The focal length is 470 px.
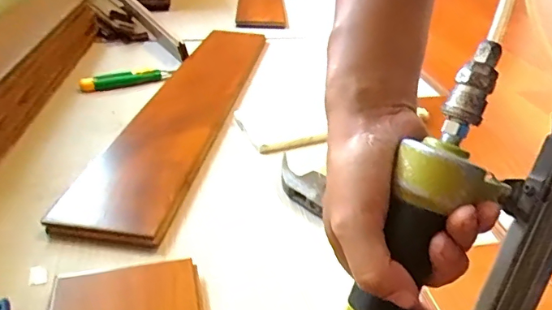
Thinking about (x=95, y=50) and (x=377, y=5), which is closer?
(x=377, y=5)

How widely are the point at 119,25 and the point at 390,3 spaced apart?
0.816m

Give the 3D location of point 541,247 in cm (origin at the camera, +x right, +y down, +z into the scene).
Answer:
(17.7, 6.1, 31.5)

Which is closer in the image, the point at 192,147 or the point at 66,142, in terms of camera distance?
the point at 192,147

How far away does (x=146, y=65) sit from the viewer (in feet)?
3.082

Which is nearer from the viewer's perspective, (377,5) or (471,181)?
(471,181)

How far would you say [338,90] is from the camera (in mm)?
306

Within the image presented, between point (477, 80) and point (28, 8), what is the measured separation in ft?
3.459

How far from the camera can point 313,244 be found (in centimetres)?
99.0

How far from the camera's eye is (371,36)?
312mm

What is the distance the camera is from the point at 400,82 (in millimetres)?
313

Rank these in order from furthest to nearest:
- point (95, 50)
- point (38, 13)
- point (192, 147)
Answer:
point (38, 13)
point (95, 50)
point (192, 147)

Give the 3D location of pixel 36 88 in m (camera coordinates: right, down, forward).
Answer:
(-0.351, -0.097, 0.691)

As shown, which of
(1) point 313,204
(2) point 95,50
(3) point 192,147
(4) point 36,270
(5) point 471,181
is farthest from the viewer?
(2) point 95,50

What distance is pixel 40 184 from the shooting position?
2.598 feet

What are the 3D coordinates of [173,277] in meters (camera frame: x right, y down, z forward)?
(-0.095, 0.114, 0.438)

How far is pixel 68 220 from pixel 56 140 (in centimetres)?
34.9

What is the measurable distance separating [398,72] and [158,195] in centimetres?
33.8

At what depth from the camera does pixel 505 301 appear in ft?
1.058

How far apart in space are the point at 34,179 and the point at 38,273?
15.64 inches

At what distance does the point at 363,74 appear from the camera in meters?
0.307

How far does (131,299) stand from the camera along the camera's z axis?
425 mm

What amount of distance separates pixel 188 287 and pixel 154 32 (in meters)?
0.714
